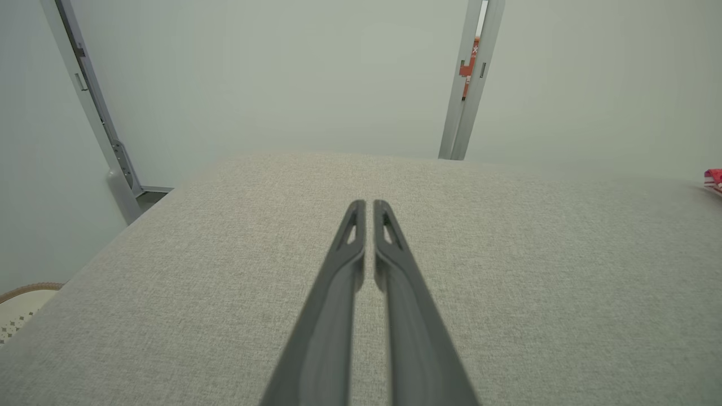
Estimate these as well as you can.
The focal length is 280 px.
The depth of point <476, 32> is 63.5 cm.
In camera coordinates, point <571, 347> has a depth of 19.9 cm.
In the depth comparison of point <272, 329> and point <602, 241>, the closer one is point <272, 329>.
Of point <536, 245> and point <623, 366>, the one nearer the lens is point <623, 366>.
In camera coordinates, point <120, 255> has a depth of 27.1 cm.
